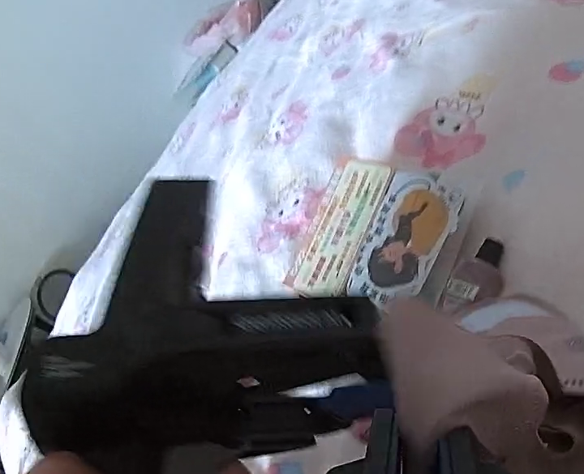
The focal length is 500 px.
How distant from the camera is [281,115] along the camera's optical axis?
61.7cm

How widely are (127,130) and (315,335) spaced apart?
6.909 feet

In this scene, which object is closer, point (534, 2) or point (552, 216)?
point (552, 216)

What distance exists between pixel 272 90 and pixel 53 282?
1.485m

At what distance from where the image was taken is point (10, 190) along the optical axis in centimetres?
182.8

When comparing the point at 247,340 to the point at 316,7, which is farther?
the point at 316,7

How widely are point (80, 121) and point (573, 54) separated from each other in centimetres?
201.6

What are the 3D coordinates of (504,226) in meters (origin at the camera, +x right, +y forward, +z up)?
(0.132, 0.294, 0.008)

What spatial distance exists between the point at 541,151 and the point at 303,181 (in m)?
0.233

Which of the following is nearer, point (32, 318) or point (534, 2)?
point (534, 2)

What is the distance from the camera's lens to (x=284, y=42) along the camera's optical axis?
0.825m

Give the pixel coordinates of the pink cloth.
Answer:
(472, 380)

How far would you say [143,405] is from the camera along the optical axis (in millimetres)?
156

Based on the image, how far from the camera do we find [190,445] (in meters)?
0.172

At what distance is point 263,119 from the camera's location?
25.66 inches

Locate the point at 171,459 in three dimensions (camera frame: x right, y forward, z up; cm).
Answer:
(-4.8, 16.7, -7.8)

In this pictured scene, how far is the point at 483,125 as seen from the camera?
0.360 metres

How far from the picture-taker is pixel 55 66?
1873 millimetres
